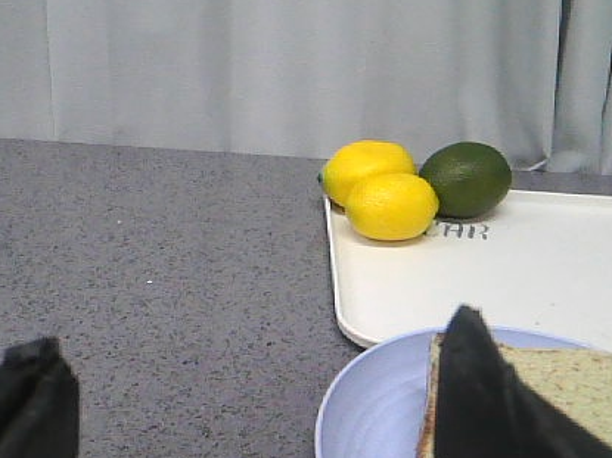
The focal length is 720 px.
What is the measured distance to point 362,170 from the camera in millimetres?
619

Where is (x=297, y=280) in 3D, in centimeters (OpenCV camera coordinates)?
(-0.7, 3.9, 54.6)

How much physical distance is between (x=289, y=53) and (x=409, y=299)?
0.32 meters

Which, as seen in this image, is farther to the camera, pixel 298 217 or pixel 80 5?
pixel 80 5

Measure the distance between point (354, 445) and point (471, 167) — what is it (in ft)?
1.06

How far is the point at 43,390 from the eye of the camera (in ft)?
0.30

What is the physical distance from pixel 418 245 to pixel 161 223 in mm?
218

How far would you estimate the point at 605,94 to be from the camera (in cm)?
76.4

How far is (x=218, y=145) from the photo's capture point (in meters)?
0.77

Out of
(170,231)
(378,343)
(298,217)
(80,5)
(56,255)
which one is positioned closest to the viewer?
(378,343)

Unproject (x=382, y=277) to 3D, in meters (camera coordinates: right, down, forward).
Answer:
(0.059, 0.037, 0.556)

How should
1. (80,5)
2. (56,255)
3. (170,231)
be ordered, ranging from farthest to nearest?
(80,5) → (170,231) → (56,255)

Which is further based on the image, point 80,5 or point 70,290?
point 80,5

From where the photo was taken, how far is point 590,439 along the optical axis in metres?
0.09

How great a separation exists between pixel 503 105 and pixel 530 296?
0.29 m

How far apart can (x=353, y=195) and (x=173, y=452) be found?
11.23 inches

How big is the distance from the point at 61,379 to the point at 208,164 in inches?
25.72

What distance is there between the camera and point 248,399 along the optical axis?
41.8 cm

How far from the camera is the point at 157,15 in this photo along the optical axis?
0.70 m

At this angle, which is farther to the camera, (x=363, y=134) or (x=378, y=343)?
(x=363, y=134)

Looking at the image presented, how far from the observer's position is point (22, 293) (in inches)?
19.58

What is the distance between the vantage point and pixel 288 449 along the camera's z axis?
1.266 ft

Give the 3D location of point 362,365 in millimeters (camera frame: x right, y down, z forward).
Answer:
(31, 77, 408)
